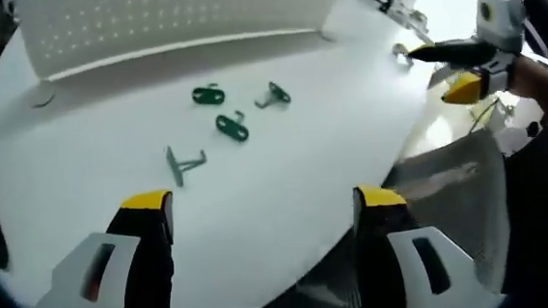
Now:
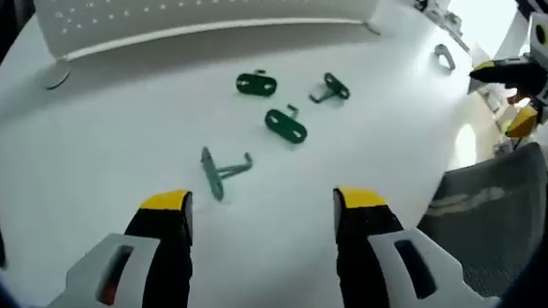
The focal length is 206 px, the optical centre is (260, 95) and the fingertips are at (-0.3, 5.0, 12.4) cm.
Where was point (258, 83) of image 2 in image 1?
[209, 95]
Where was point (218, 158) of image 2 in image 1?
[178, 154]
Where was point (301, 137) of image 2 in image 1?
[244, 136]
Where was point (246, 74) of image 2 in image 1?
[200, 88]
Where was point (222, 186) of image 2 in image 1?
[182, 177]
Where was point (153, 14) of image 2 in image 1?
[123, 39]
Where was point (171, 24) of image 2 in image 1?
[137, 47]
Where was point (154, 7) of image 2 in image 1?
[124, 32]
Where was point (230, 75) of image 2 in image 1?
[187, 89]
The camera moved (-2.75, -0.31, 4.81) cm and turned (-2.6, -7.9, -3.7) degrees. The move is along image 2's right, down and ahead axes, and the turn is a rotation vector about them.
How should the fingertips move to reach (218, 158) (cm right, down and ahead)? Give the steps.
Match in image 1: (178, 154)
Lens distortion: too large to triangulate
Depth ~ 17.2 cm
Right of the camera ~ -3.7 cm
Down from the camera ~ 5.6 cm
Offset = (right, down, depth) - fingertips = (-3.7, 5.6, 17.2) - (-0.3, 5.0, 12.4) = (-3.4, 0.6, 4.8) cm
Between the fingers? no
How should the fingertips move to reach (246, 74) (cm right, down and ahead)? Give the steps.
Match in image 1: (200, 88)
Lens distortion: too large to triangulate
Depth ~ 21.9 cm
Right of the camera = (x - centre x) * depth / focal length = (246 - 260) * 21.9 / 206 = -1.5 cm
Down from the camera = (y - centre y) * depth / focal length = (74 - 95) * 21.9 / 206 = -2.2 cm
Offset = (right, down, depth) - fingertips = (-1.5, -2.2, 21.9) - (-0.3, 5.0, 12.4) = (-1.2, -7.2, 9.5) cm
Between the fingers? no
